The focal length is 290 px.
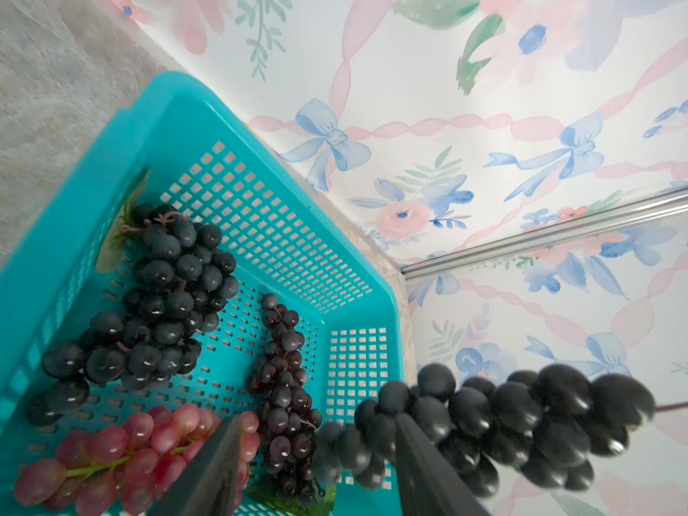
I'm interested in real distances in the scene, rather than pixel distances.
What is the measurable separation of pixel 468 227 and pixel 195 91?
0.64 meters

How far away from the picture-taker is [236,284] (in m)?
0.23

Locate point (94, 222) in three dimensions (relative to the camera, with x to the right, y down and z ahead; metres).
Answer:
(-0.106, -0.014, 0.114)

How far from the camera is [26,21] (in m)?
0.19

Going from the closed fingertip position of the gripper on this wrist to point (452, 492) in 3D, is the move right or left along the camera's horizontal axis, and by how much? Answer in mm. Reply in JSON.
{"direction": "right", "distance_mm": 32}

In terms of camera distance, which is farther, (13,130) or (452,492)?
(13,130)

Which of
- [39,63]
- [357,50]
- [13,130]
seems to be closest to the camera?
[13,130]

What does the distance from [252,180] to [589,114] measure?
1.644ft

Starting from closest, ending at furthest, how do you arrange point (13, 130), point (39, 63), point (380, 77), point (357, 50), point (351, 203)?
point (13, 130)
point (39, 63)
point (357, 50)
point (380, 77)
point (351, 203)

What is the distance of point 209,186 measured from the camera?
0.23 metres

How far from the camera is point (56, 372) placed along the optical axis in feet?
0.46

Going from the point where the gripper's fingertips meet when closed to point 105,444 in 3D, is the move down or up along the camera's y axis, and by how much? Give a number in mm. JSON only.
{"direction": "down", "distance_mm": 47}

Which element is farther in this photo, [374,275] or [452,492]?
[374,275]

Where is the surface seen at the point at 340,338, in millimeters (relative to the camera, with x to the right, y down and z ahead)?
(-7, 104, 397)

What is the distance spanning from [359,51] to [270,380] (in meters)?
0.35

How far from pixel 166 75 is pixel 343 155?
1.094 ft

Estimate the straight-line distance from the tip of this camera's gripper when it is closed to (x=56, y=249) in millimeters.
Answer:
115

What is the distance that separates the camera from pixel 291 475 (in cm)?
24.4

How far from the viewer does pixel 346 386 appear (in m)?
0.36

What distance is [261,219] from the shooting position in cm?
26.4

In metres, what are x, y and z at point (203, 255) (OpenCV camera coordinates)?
(-0.110, -0.002, 0.216)

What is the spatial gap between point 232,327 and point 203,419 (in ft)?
0.28

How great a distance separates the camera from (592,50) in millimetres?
374

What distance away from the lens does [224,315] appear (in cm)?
27.3

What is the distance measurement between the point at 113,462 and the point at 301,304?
23.9cm

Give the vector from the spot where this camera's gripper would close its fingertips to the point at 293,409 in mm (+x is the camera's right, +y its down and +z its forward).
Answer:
(-41, 84, 177)
